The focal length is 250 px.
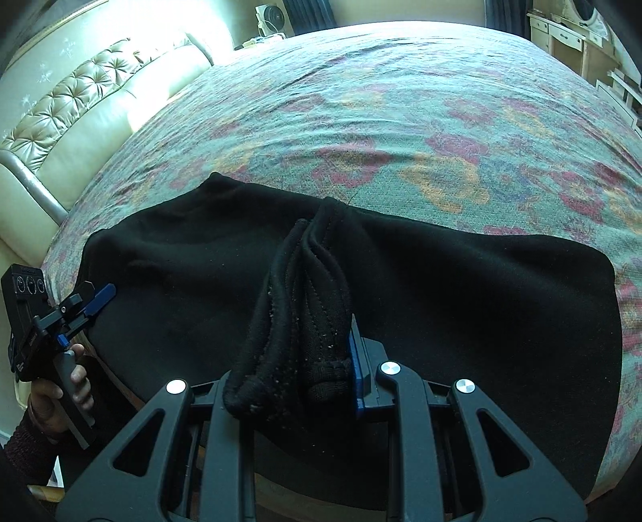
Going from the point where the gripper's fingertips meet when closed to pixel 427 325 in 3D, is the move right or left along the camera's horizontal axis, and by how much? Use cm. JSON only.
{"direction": "right", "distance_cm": 5.7}

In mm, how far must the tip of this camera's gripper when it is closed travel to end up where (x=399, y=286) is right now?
47

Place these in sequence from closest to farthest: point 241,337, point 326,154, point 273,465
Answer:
point 273,465
point 241,337
point 326,154

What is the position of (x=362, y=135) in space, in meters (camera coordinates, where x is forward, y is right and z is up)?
(0.242, 0.044, 0.132)

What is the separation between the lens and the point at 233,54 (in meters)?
1.119

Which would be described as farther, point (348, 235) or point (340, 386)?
point (348, 235)

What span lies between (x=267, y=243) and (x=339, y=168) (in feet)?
0.337

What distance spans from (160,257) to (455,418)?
0.802 feet

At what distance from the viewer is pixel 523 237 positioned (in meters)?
0.125

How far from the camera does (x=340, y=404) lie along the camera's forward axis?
0.081 metres

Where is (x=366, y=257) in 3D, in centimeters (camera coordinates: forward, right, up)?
(13.9, 2.5, 0.0)

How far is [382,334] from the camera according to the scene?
0.414 feet

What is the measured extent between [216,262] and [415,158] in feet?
0.638

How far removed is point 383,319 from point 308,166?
17.2 centimetres

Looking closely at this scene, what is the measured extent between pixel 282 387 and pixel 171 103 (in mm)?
1215

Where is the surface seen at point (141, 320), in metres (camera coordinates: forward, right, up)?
(0.177, -0.168, -0.059)

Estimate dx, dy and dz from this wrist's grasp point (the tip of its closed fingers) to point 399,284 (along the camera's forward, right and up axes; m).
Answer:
(0.007, 0.043, 0.021)

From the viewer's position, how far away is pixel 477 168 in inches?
7.04

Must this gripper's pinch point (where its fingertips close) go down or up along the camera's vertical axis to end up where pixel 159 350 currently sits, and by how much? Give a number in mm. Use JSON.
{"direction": "down", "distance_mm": 39}

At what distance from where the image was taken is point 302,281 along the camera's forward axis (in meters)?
0.114

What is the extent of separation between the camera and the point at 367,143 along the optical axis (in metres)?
0.232

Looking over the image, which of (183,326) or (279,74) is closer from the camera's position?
(183,326)

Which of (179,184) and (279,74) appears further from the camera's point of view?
(279,74)

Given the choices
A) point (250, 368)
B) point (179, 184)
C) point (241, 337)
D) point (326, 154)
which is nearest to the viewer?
point (250, 368)

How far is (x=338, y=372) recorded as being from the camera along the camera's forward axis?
0.271 feet

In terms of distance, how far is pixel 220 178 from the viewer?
219 millimetres

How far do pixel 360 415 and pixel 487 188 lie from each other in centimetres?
19.4
